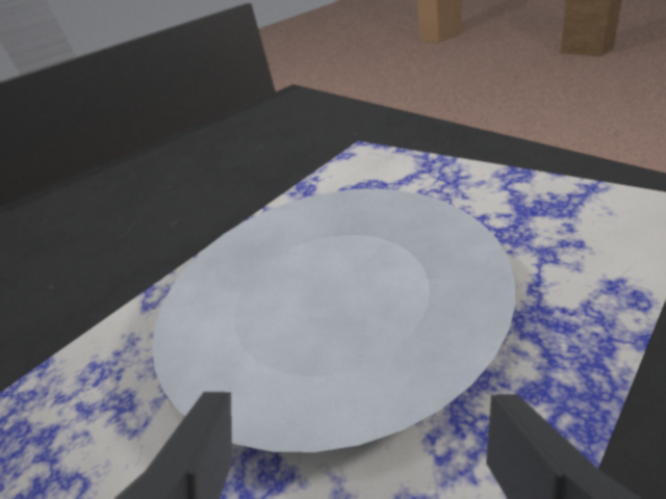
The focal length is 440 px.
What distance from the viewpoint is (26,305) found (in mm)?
339

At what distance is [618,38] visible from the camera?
2.27m

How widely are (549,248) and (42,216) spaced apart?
0.48 meters

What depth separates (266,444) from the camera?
190 mm

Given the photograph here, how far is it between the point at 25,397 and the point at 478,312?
0.27m

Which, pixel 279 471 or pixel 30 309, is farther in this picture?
pixel 30 309

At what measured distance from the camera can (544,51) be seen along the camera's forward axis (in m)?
2.34

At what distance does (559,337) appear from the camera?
0.22m

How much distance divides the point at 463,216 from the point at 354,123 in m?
0.25

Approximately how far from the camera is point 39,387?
0.873 ft

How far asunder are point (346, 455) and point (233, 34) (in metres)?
0.66

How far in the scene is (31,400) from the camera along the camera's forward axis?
258 millimetres

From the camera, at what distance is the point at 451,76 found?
232.4 centimetres

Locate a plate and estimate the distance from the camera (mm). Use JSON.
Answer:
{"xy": [336, 318], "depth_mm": 256}

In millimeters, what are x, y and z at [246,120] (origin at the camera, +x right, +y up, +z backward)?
(-114, 170, -579)

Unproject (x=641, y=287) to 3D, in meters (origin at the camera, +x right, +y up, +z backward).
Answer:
(0.165, -0.020, -0.236)

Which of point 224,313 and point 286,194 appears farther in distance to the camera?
point 286,194

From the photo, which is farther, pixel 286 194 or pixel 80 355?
pixel 286 194
